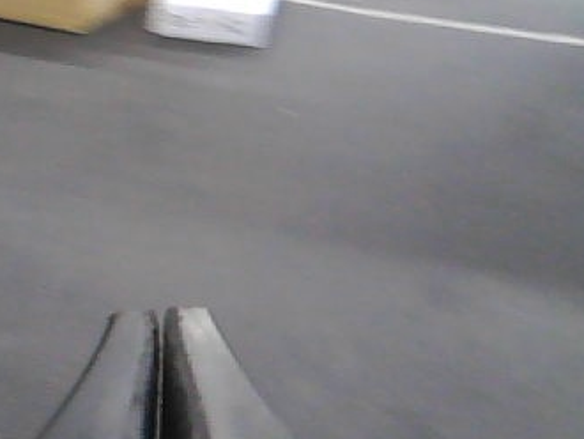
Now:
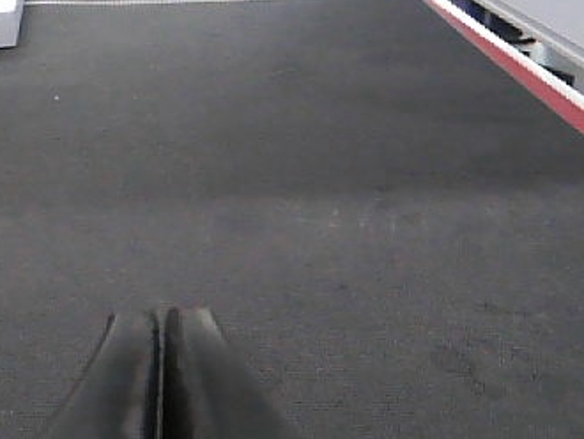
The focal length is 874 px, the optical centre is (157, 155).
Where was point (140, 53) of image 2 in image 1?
[377, 78]
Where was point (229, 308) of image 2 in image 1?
[409, 382]
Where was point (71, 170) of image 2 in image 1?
[287, 196]
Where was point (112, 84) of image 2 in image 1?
[343, 107]
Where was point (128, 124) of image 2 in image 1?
[350, 157]
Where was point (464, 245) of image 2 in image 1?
out of view
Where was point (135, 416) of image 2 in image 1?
on the gripper
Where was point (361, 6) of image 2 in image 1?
out of view
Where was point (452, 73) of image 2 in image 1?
out of view
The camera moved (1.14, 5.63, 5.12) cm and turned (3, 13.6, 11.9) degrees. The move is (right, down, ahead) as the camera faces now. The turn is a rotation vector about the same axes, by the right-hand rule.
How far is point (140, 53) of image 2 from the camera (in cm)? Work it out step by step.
Same point in image 1: (377, 78)
Lens distortion: small
With the camera's turn undone = (377, 78) rotated by (-3, -13.6, -11.9) degrees = (151, 104)
Parallax in y = 104 - 53 = 51 px
Pixels from centre = 104 - 155 = -51 px
Depth = (focal length × move down - pixels from centre × move ahead) / parallax = (874 × 5.63 - (-51) × 5.12) / 51 = (4920.62 - (-261.12)) / 51 = 5181.74 / 51 = 101.6 cm
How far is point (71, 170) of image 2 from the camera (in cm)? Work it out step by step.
Same point in image 1: (287, 196)
Lens distortion: small
With the camera's turn undone = (287, 196) rotated by (-3, -13.6, -11.9) degrees = (90, 235)
Parallax in y = 235 - 170 = 65 px
Pixels from centre = 235 - 155 = 80 px
Depth = (focal length × move down - pixels from centre × move ahead) / parallax = (874 × 5.63 - 80 × 5.12) / 65 = (4920.62 - 409.6) / 65 = 4511.02 / 65 = 69.4 cm
